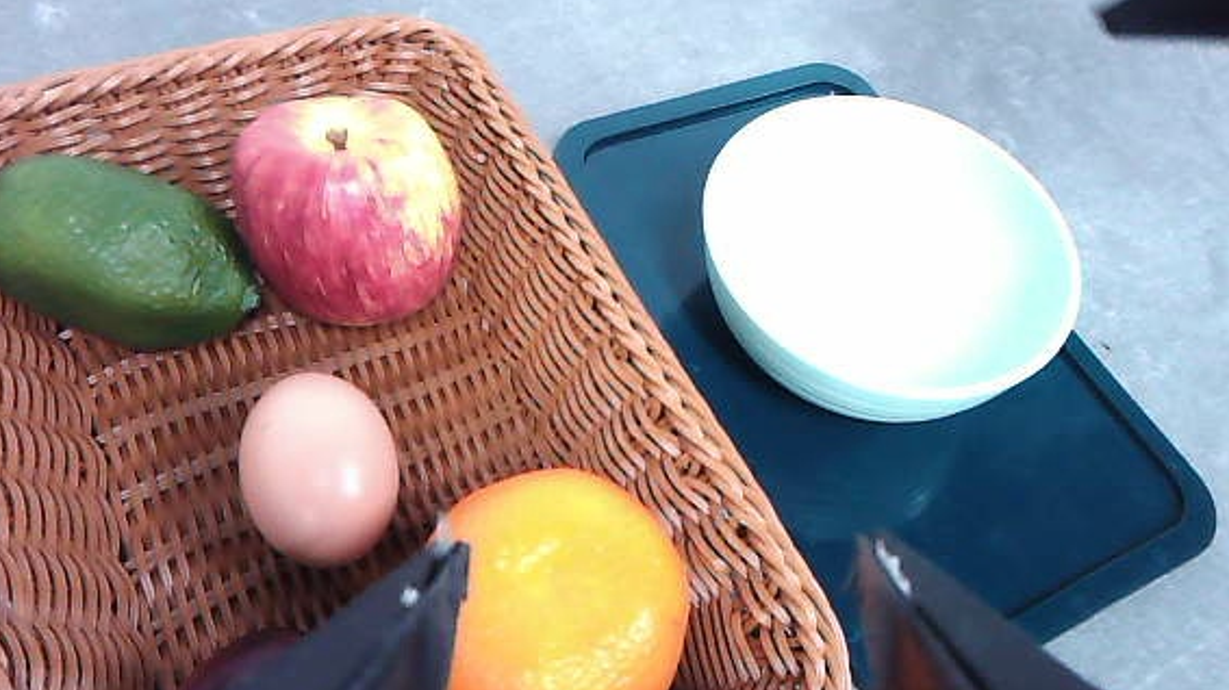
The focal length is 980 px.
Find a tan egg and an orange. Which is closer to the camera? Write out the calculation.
Tan egg: pixel (318, 454), depth ≈ 28.1 cm
Orange: pixel (572, 617), depth ≈ 24.8 cm
Compare the depths: 24.8 < 28.1
Closer to the camera: orange
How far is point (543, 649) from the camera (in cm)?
24.4
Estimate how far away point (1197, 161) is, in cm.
50.2
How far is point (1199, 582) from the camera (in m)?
0.365
